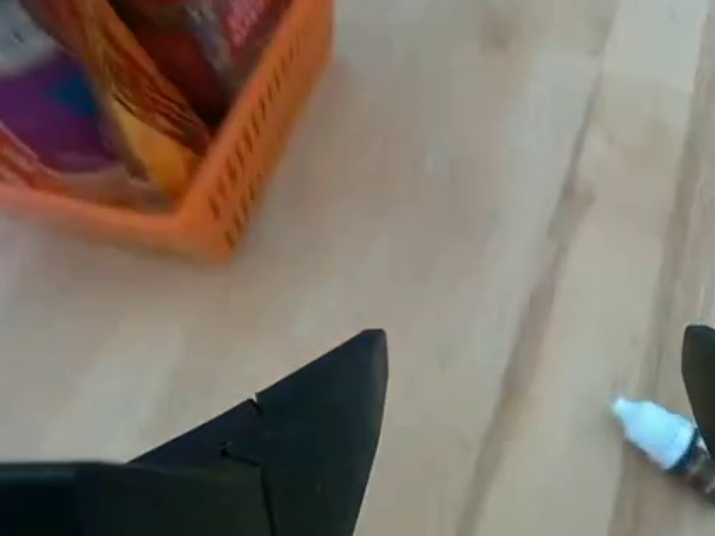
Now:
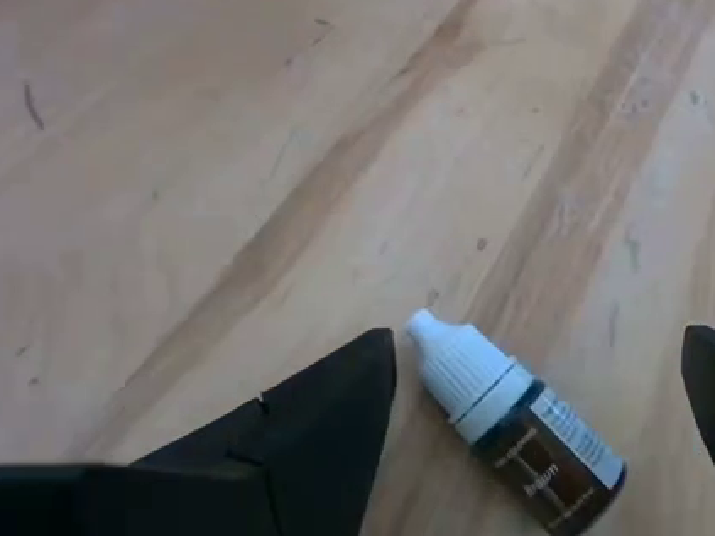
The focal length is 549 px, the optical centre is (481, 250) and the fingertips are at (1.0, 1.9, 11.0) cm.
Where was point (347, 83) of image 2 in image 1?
[522, 254]
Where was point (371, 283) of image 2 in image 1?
[580, 385]
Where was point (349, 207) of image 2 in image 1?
[552, 340]
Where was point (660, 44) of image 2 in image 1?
[712, 147]
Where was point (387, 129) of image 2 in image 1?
[555, 276]
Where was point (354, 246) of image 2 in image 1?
[562, 361]
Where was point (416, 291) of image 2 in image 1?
[606, 384]
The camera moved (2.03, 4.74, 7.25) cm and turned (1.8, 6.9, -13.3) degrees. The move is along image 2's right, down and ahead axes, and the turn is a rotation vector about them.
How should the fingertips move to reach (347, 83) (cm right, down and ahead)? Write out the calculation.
Match in image 1: (522, 254)
Lens distortion: small
Without the rotation = (522, 254) rotated by (-1.8, -6.9, 13.3) degrees = (452, 273)
Shift in y = 273 - 83 = 190 px
Pixels from centre = 273 - 250 = 23 px
Depth = (focal length × move down - pixels from centre × move ahead) / shift = (549 × 4.74 - 23 × 7.25) / 190 = (2602.26 - 166.75) / 190 = 2435.51 / 190 = 12.8 cm
Right of the camera = (x - centre x) × depth / focal length = (347 - 481) × 12.8 / 549 = -3.1 cm
Down from the camera = (y - centre y) × depth / focal length = (83 - 250) × 12.8 / 549 = -3.9 cm
Offset = (right, down, depth) - fingertips = (-3.1, -3.9, 12.8) - (1.0, 1.9, 11.0) = (-4.1, -5.8, 1.8) cm
Between the fingers? no
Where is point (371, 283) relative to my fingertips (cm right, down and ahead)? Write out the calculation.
Match in image 1: (580, 385)
Lens distortion: small
Without the rotation = (580, 385) rotated by (-1.8, -6.9, 13.3) degrees = (479, 413)
Shift in y = 413 - 283 = 130 px
Pixels from centre = 413 - 250 = 163 px
Depth = (focal length × move down - pixels from centre × move ahead) / shift = (549 × 4.74 - 163 × 7.25) / 130 = (2602.26 - 1181.75) / 130 = 1420.51 / 130 = 10.9 cm
Right of the camera = (x - centre x) × depth / focal length = (371 - 481) × 10.9 / 549 = -2.2 cm
Down from the camera = (y - centre y) × depth / focal length = (283 - 250) × 10.9 / 549 = 0.7 cm
Offset = (right, down, depth) - fingertips = (-2.2, 0.7, 10.9) - (1.0, 1.9, 11.0) = (-3.2, -1.2, -0.1) cm
Between the fingers? maybe
